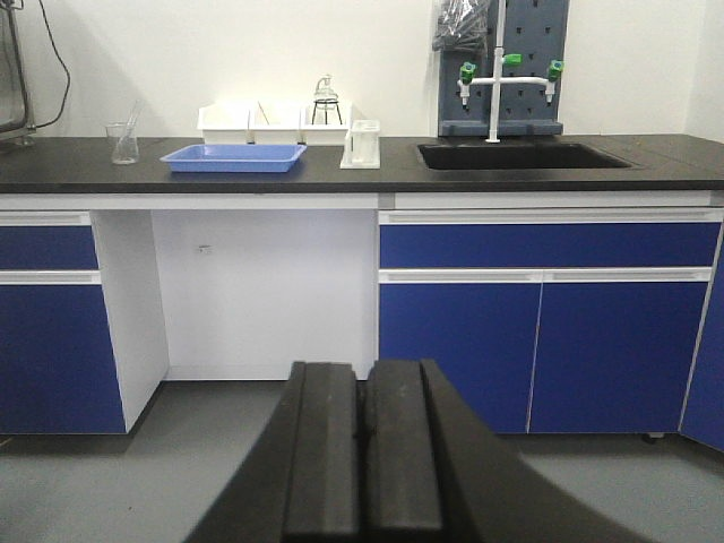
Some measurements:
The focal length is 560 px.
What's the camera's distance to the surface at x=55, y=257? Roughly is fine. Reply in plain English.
About 134 cm.
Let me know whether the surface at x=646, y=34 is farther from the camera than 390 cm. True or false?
false
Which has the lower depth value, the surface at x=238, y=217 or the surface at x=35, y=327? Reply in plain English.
The surface at x=35, y=327 sits closer.
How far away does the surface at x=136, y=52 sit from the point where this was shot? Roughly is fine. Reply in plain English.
189 cm.
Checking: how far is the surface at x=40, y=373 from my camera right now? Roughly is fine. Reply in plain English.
Close to 144 cm.
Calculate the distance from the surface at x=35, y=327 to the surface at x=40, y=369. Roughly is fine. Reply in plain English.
Close to 12 cm.
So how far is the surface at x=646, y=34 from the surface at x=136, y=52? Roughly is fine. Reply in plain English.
Straight line: 169 cm.
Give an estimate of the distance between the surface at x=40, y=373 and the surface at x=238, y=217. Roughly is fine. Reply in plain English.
roughly 66 cm
